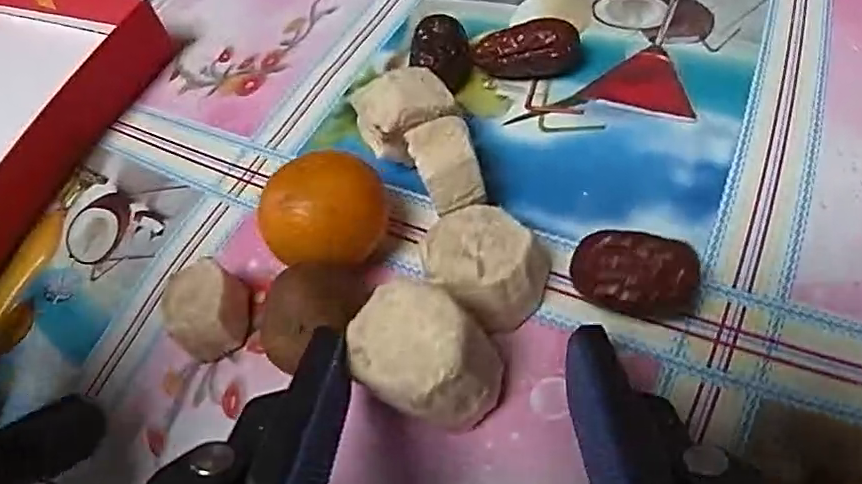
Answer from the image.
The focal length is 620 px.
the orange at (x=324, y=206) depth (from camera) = 13.6 cm
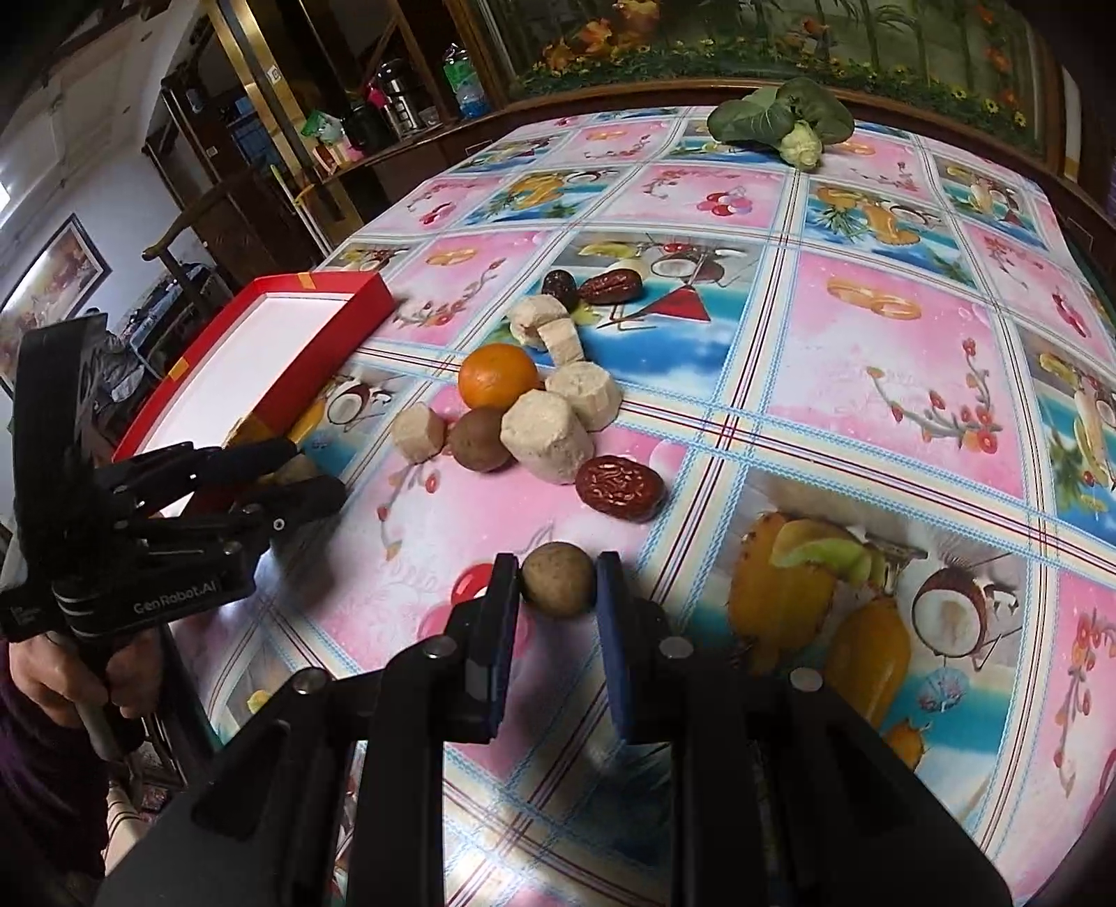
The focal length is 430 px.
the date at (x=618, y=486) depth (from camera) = 13.0 cm
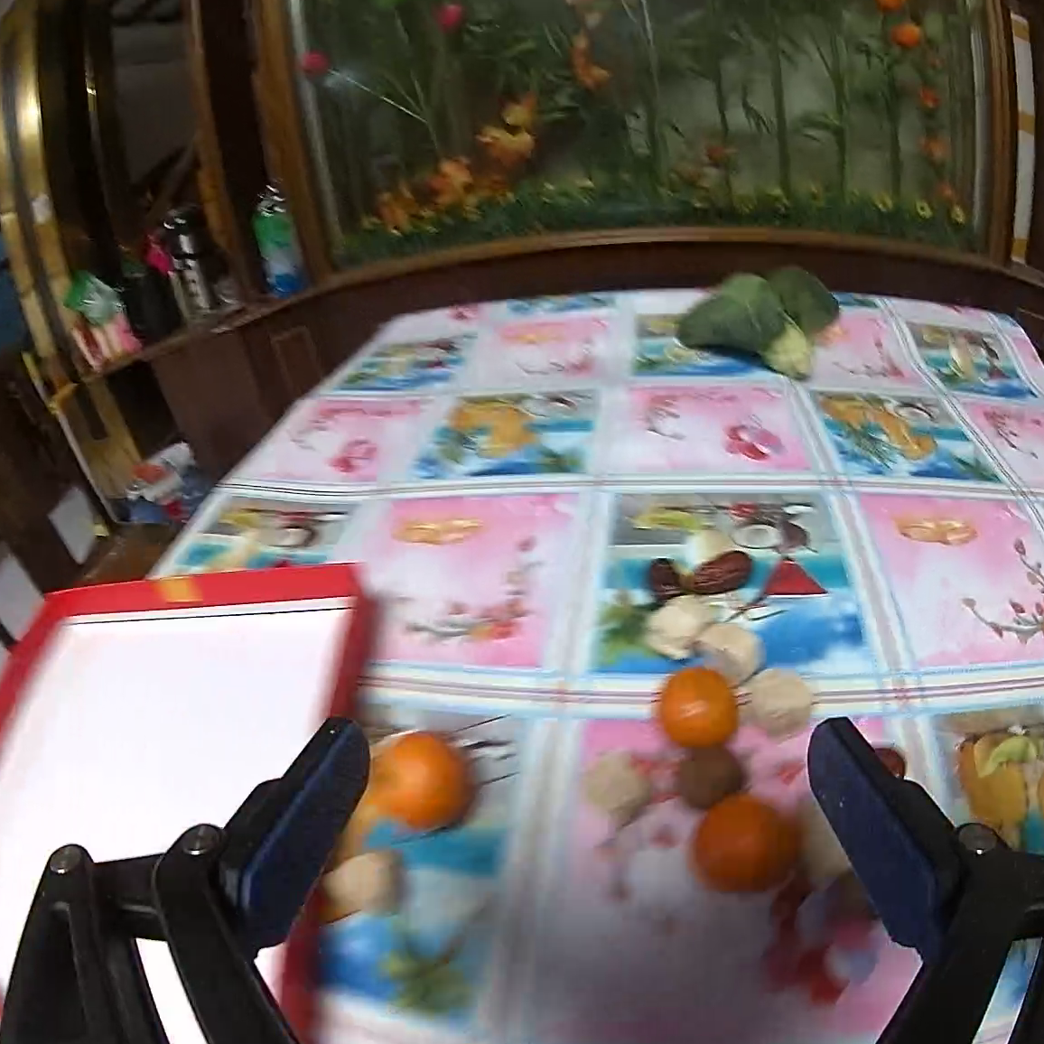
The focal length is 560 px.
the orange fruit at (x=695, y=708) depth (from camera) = 18.6 cm
